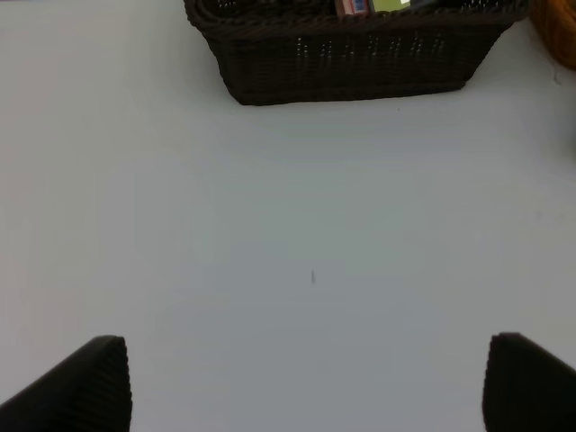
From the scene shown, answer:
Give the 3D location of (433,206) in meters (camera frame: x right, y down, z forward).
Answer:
(0.120, -0.006, 0.452)

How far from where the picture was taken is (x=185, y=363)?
377 millimetres

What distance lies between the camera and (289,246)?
431 millimetres

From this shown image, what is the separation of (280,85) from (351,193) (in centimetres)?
12.5

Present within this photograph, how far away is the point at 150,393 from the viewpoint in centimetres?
36.5

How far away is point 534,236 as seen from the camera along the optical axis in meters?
0.433

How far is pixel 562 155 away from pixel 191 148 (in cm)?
32.6

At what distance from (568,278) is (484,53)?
0.686 ft

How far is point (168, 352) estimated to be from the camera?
1.253 ft

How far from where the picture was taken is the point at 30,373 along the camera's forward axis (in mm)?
374

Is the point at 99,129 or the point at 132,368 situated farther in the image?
the point at 99,129

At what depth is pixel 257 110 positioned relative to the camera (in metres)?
0.521

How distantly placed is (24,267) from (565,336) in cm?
39.9

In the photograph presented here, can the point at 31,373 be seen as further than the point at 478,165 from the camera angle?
No

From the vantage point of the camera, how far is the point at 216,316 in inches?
15.64

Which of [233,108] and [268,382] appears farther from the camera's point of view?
[233,108]

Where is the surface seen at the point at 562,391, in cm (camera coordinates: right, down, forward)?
(4.3, 2.8, 8.6)
